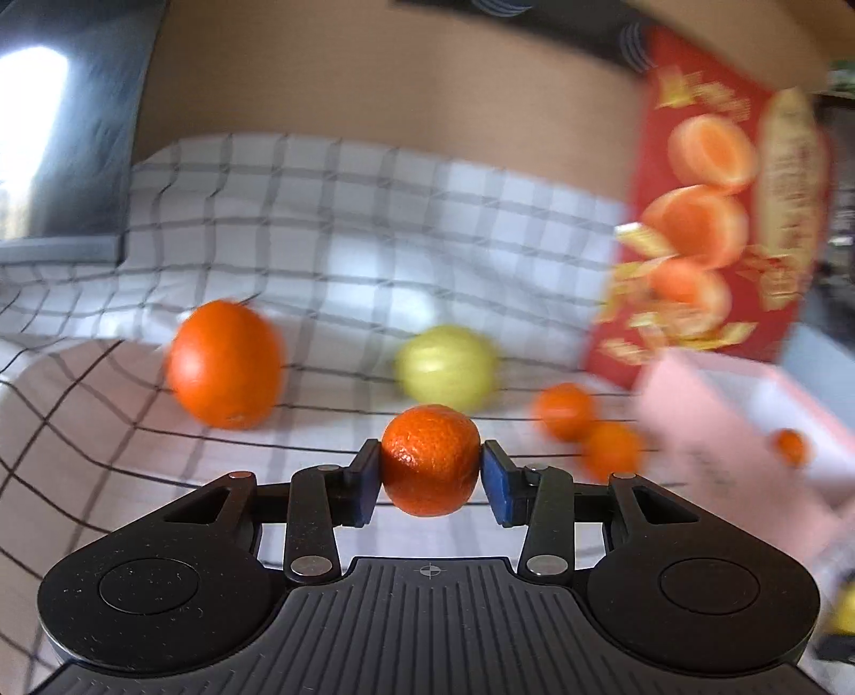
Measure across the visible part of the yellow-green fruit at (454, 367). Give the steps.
True size ≈ 6.6 cm
Edges: (397, 355), (496, 376)
Size in the image = √((496 - 397)² + (376 - 355)²) = 101 px
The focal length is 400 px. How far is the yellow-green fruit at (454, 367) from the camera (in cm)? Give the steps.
Distance from the camera = focal length · true size / size in the image = 400 · 6.6 / 101 = 26.1 cm
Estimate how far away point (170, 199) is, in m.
0.262
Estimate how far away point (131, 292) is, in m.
0.260
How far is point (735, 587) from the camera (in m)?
0.042
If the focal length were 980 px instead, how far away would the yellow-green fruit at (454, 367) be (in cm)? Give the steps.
Distance from the camera = focal length · true size / size in the image = 980 · 6.6 / 101 = 64.0 cm
